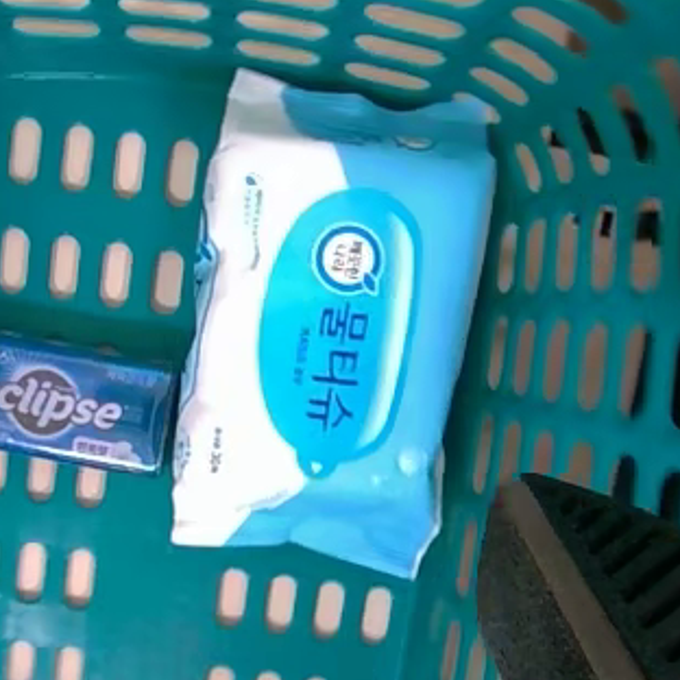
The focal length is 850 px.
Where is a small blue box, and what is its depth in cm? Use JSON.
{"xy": [11, 393], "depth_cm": 28.1}
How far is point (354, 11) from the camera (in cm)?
22.5
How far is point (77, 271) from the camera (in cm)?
29.7
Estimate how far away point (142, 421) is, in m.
0.282
